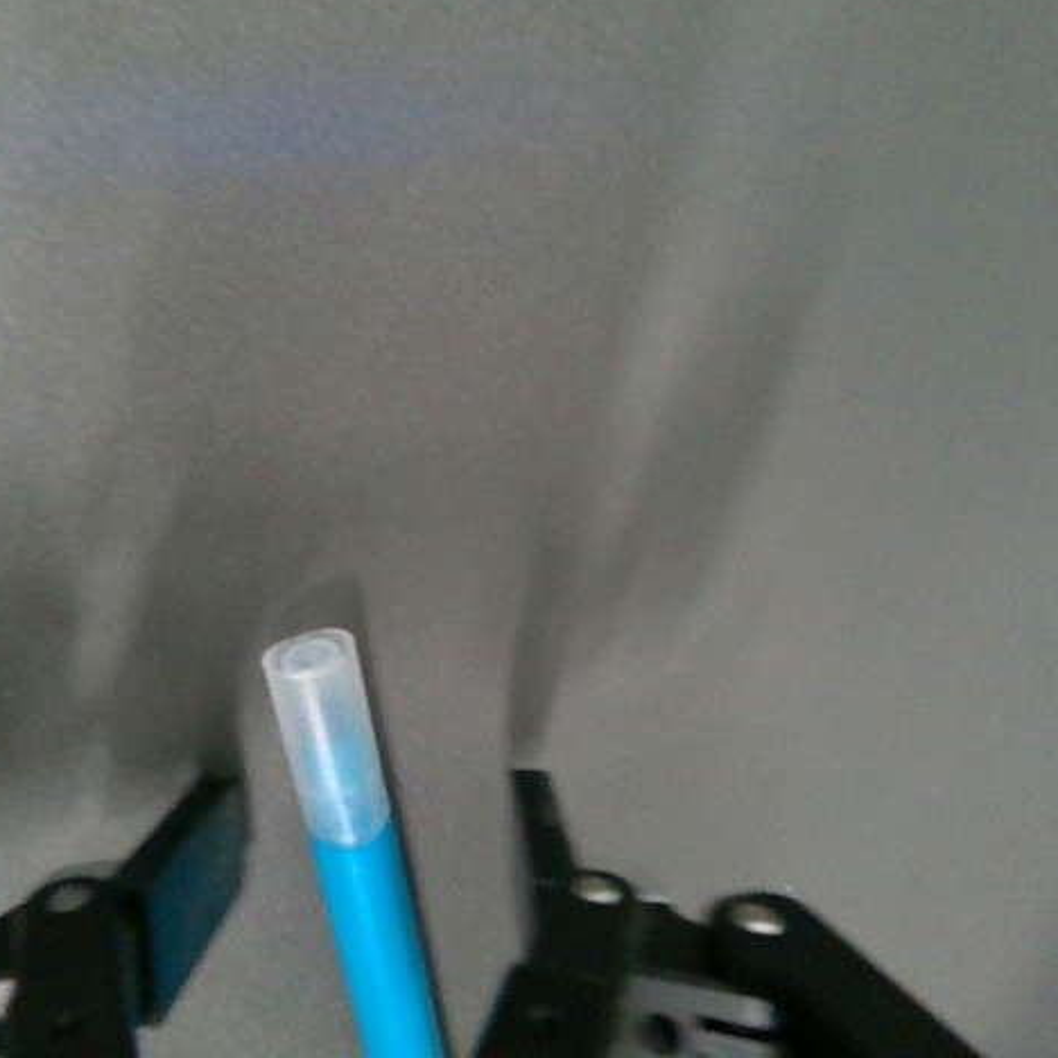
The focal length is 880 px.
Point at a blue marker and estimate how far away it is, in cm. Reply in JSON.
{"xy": [313, 672], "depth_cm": 13.6}
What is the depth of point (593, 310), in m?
0.146
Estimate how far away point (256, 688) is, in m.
0.144
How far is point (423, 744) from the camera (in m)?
0.159
